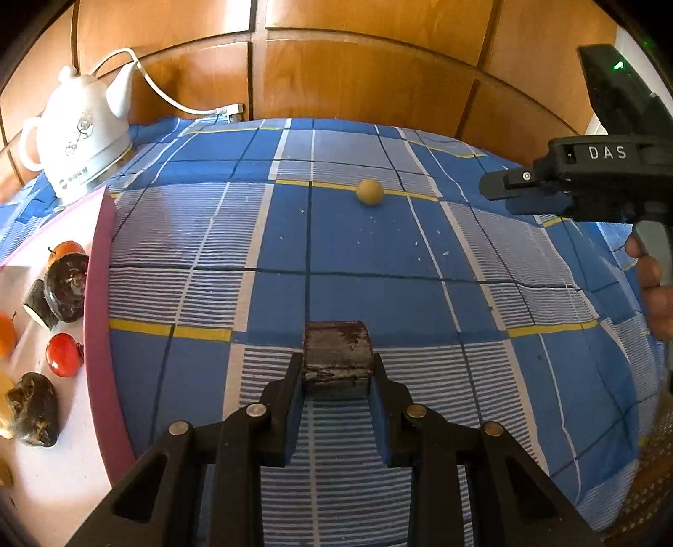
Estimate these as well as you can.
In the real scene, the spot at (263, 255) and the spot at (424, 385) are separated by 12.9cm, point to point.
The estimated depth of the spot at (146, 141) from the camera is 29.0cm.
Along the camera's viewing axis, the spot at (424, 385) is 12.8cm out.
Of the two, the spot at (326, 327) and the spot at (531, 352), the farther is the spot at (531, 352).
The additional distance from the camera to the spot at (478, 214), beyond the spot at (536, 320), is 7.8cm.
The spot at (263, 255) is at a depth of 16.8cm.
